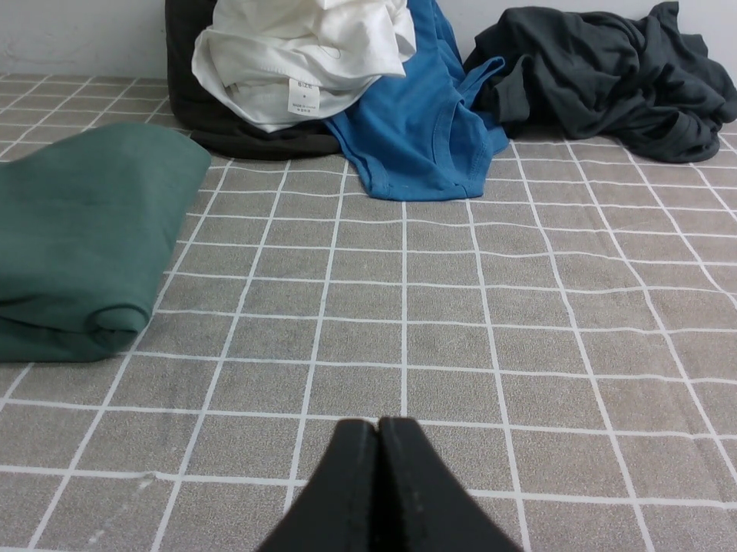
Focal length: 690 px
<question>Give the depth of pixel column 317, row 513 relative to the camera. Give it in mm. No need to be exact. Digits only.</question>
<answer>83</answer>
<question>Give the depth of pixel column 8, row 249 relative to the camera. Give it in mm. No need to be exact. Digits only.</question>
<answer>354</answer>
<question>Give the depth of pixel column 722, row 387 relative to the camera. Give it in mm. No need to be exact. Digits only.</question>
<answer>351</answer>
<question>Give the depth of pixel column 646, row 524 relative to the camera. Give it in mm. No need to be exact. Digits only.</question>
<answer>281</answer>
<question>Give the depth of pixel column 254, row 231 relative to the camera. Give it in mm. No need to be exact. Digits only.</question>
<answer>474</answer>
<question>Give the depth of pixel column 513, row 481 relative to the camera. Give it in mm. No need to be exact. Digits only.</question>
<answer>297</answer>
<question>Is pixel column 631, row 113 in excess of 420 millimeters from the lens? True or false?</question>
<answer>True.</answer>
